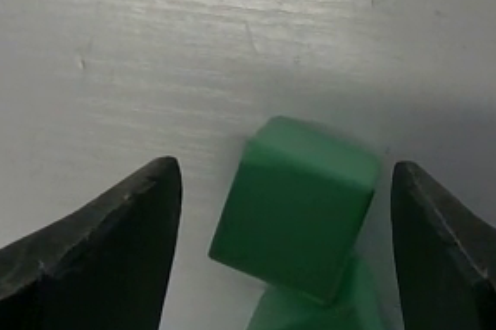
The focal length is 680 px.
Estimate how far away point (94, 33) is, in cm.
17.4
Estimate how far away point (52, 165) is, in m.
0.18
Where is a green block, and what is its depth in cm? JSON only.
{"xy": [294, 209], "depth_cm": 14.5}
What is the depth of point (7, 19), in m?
0.18
